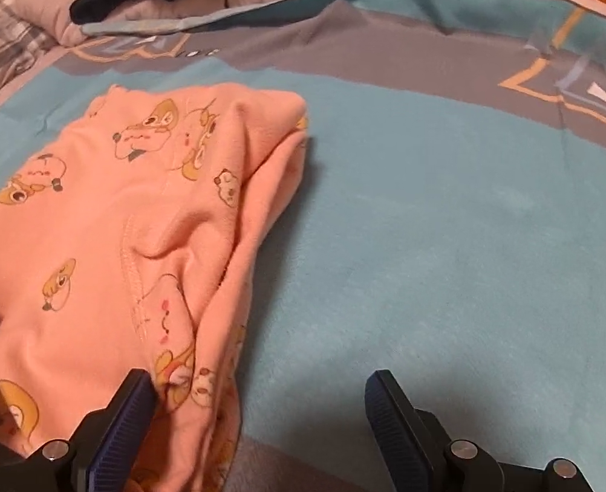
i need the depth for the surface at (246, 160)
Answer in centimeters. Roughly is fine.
about 14 cm

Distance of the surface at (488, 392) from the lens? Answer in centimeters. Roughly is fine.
about 11 cm

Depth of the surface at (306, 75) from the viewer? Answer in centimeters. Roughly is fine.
about 28 cm

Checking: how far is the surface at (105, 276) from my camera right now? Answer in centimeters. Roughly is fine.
about 13 cm

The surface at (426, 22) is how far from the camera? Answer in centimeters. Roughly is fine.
about 34 cm

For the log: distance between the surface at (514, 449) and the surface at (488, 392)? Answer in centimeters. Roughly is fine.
about 2 cm

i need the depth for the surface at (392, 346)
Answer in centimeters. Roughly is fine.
about 13 cm

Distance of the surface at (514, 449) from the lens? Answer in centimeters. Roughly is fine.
about 10 cm

